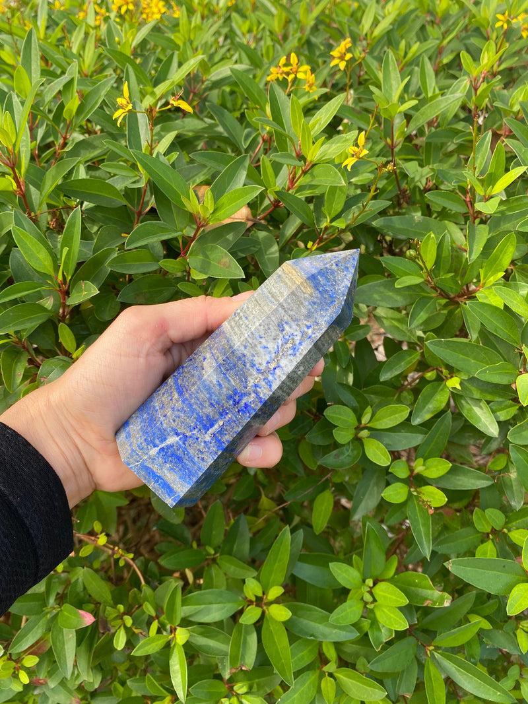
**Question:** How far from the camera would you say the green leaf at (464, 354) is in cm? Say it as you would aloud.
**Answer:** Thirty-seven centimetres.

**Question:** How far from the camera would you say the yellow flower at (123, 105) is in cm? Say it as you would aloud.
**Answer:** Thirty-seven centimetres.

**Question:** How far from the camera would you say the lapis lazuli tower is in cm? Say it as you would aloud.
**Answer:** Thirty-three centimetres.

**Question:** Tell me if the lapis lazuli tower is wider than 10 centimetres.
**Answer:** No.

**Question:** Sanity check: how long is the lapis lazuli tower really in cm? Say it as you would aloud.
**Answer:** Sixteen centimetres.

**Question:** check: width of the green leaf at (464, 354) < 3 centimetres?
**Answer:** Yes.

